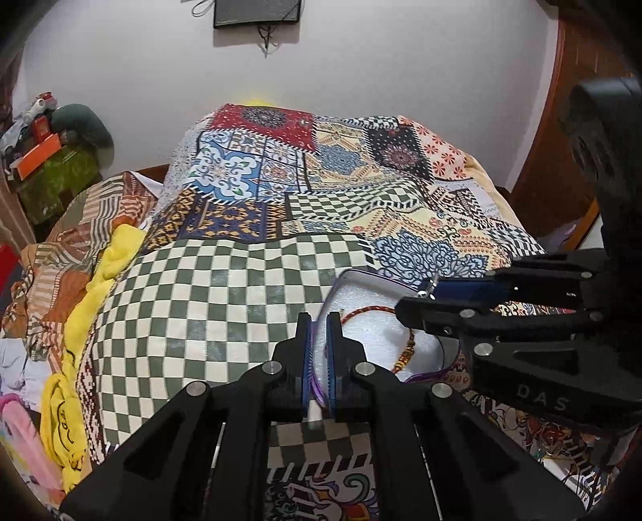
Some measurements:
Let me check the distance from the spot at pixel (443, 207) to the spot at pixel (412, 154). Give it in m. 0.271
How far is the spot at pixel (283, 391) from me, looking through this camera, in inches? 2.8
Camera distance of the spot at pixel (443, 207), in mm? 367
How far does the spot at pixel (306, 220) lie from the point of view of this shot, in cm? 27.6
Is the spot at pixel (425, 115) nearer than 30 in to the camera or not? nope
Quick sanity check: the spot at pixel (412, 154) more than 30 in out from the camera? nope
